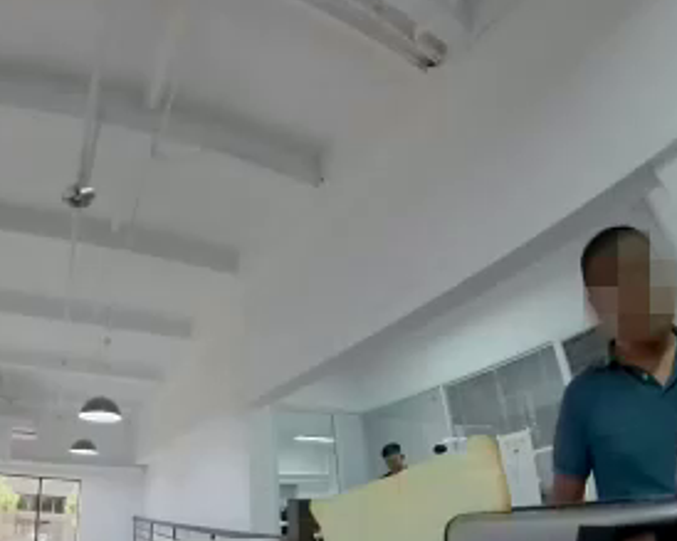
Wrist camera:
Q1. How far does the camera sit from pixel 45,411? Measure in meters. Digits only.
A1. 3.88

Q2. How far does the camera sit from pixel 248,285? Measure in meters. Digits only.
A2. 3.15

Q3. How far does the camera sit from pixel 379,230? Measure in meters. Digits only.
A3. 2.17

